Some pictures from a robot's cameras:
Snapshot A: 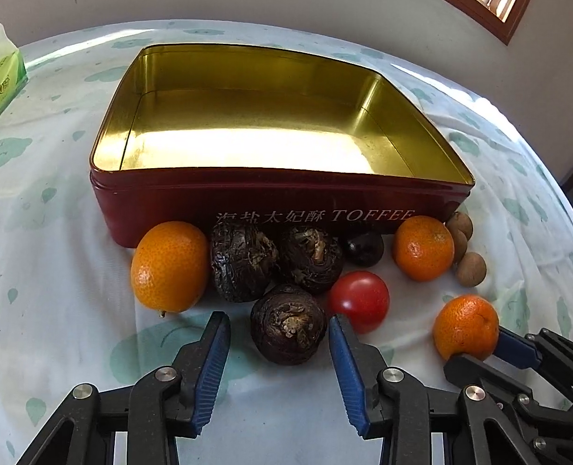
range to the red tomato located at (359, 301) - 4.8 inches.
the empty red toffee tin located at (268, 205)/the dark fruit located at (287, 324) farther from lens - The empty red toffee tin.
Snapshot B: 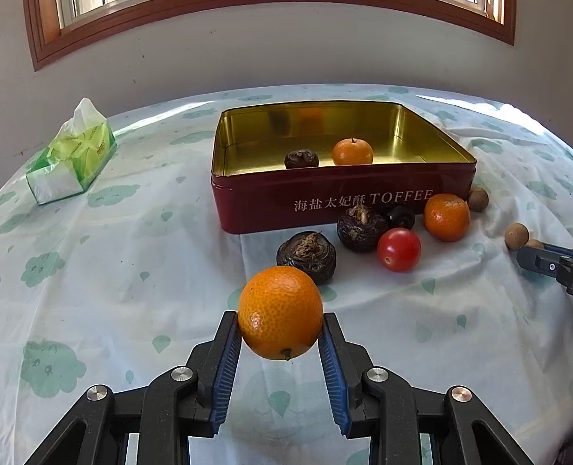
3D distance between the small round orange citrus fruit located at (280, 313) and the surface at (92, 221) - 9.9 inches.
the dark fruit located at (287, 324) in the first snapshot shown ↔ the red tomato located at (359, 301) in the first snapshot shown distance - 1.4 inches.
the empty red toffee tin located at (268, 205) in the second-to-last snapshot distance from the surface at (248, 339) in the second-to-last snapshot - 2.5 inches.
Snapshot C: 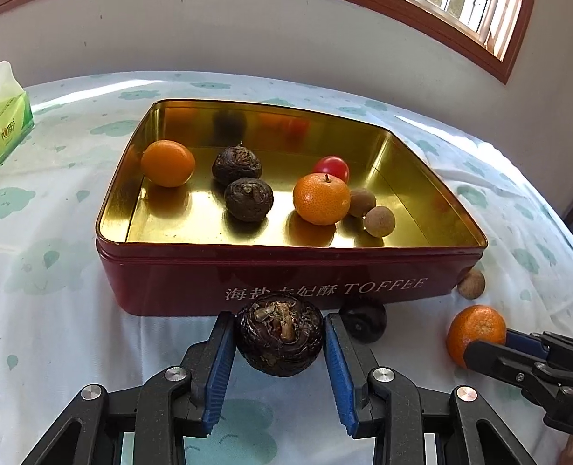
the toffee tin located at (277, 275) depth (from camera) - 5.0 inches.
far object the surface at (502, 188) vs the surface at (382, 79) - The surface at (382, 79).
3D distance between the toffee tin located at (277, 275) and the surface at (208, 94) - 14.3 inches.
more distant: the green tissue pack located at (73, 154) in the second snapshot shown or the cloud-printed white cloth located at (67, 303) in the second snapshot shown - The green tissue pack.
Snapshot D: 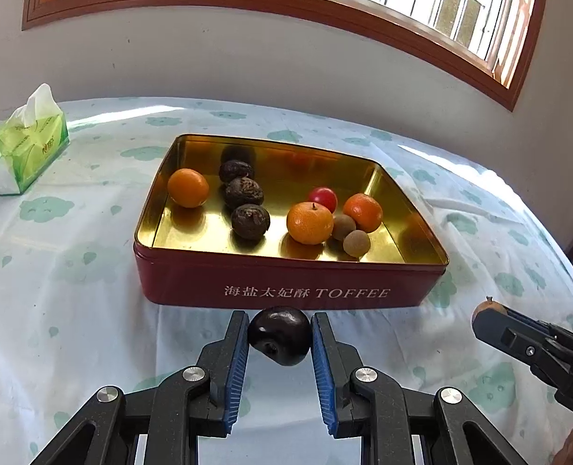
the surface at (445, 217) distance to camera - 14.7 inches.
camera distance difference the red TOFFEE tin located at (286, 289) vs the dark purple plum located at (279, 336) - 2.9 inches.
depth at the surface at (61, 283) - 6.4 inches.
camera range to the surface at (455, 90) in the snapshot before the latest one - 26.9 inches.
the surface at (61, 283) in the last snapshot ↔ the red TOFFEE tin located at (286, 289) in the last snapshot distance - 6.7 inches.
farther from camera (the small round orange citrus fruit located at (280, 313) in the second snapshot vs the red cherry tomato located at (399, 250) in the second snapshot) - The red cherry tomato.
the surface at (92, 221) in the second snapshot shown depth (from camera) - 9.8 inches.
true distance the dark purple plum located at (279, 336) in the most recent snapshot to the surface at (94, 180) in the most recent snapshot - 11.1 inches.
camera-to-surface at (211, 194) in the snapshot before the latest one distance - 8.3 inches.
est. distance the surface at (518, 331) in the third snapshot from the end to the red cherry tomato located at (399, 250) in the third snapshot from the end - 4.2 inches.
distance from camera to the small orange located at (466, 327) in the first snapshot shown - 4.8 inches.
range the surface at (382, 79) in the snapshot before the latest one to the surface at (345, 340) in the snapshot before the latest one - 29.2 inches.
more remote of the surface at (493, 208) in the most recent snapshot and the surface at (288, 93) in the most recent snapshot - The surface at (288, 93) in the most recent snapshot.
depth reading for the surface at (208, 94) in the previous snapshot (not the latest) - 15.1 inches.
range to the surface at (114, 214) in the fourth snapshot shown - 9.1 inches.
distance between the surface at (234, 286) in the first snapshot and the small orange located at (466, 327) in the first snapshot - 4.7 inches.
